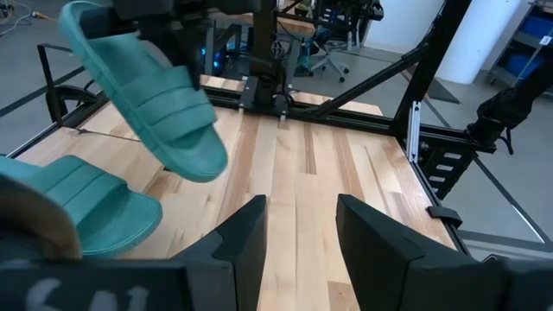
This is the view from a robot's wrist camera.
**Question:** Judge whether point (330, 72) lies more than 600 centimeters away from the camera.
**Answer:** No.

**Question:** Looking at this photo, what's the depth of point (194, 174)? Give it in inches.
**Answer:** 12.1 inches.

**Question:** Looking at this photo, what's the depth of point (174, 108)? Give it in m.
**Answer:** 0.302 meters.

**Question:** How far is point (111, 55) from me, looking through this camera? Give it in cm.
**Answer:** 29.9 centimeters.

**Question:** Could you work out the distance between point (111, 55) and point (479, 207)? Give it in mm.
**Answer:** 2409 millimeters.

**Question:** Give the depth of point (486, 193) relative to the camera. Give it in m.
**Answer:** 2.167 meters.

